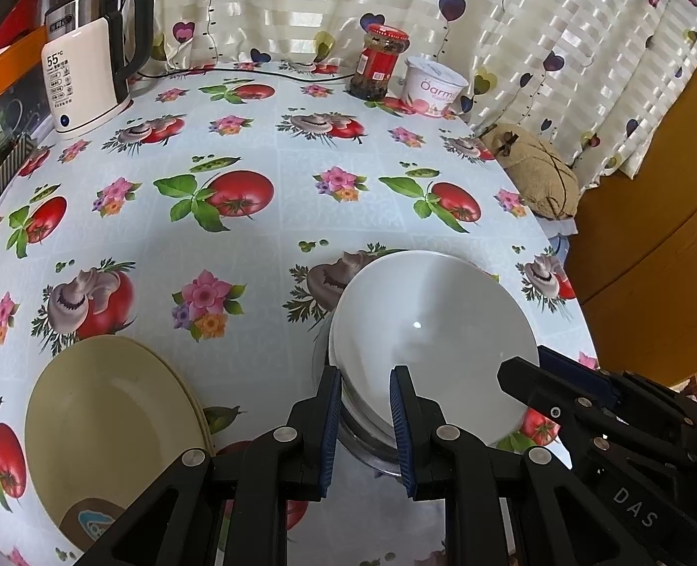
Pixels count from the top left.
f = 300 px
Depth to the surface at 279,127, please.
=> 0.347 m.
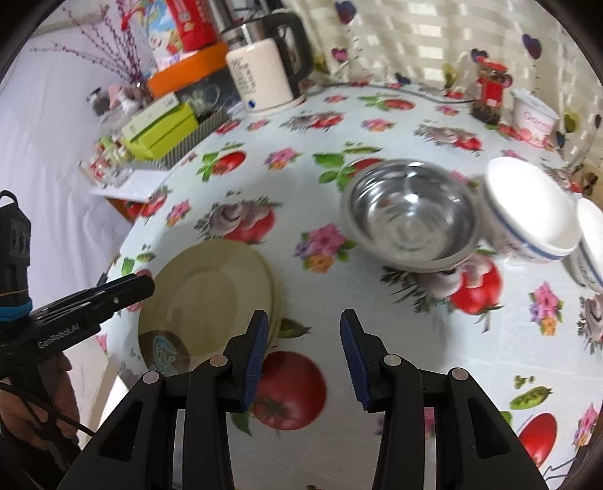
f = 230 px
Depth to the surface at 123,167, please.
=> 0.535 m.
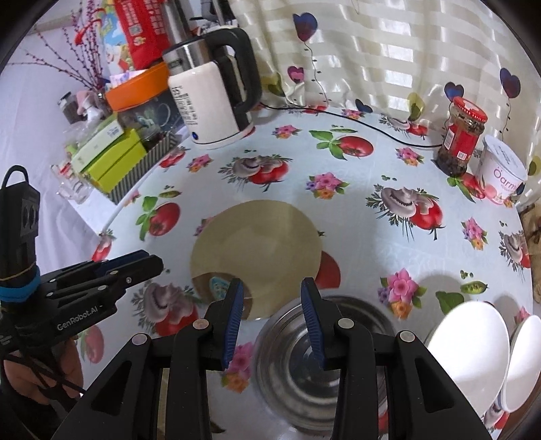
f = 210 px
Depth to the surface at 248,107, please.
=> 0.333 m.
